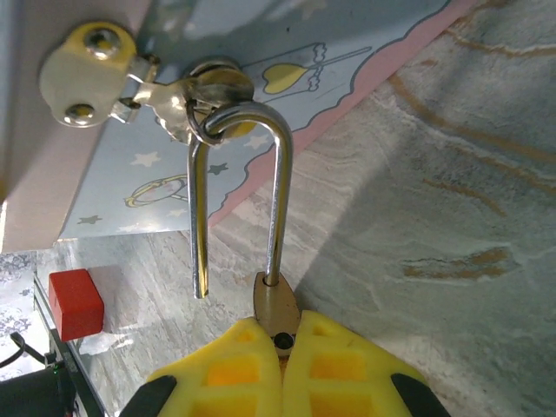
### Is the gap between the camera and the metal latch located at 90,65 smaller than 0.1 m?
Yes.

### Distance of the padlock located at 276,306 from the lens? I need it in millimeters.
94 mm or so.

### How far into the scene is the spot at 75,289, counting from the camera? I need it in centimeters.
Looks like 28.4 cm.

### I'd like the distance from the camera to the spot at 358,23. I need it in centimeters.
That's 6.6 cm.

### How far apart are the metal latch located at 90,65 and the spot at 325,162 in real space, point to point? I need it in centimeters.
Approximately 6.5 cm.

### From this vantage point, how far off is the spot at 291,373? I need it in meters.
Roughly 0.064 m.

